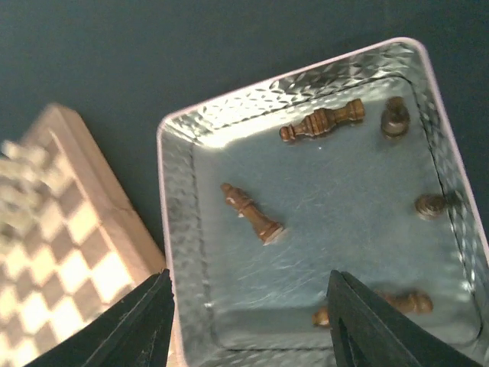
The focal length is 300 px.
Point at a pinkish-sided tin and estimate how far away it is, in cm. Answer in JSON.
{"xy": [174, 229], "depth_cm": 20.6}
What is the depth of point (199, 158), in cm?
25.1
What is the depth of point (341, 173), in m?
0.207
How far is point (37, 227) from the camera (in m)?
0.287
